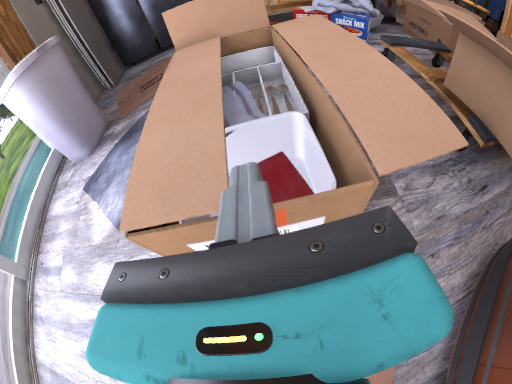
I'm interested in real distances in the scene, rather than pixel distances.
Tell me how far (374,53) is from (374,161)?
8.99 inches

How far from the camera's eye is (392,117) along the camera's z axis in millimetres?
192

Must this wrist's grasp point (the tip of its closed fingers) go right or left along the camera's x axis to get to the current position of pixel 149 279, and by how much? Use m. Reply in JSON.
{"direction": "left", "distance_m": 0.030}

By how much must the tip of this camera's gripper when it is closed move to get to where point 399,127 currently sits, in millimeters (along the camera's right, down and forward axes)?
(161, -58, 31)

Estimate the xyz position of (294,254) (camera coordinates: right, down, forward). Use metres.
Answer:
(0.011, 0.018, 0.058)

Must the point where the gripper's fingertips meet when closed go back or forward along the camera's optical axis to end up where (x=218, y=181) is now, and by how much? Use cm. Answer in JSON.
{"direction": "forward", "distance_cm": 4.4}

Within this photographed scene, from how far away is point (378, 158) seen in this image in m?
0.177

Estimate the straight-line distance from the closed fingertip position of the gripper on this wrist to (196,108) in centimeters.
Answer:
17.4

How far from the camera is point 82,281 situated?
1.700 feet

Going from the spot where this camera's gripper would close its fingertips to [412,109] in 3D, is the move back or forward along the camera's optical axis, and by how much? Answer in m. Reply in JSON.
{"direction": "forward", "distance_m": 0.035}

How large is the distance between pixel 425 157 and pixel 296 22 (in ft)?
1.517

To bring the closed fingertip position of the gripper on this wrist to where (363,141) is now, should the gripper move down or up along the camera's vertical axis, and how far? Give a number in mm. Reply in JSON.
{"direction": "up", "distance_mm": 40}

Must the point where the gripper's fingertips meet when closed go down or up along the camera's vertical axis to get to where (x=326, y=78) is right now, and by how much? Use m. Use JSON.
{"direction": "up", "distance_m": 0.148}

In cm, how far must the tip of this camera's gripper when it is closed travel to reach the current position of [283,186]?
16.9

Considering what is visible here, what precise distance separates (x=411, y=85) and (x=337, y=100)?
0.116 metres

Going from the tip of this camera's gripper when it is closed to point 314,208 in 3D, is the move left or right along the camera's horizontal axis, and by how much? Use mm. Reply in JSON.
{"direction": "right", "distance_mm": 63}

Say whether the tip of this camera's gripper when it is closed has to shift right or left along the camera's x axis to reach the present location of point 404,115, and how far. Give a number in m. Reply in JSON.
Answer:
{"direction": "right", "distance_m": 0.176}

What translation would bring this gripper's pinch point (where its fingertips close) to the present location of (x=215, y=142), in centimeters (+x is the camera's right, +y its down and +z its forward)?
(-3.8, -4.3, 7.2)

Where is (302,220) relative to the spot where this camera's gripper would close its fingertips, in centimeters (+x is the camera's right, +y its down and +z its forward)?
(5.6, 4.2, 6.6)

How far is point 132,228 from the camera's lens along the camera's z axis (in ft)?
0.626
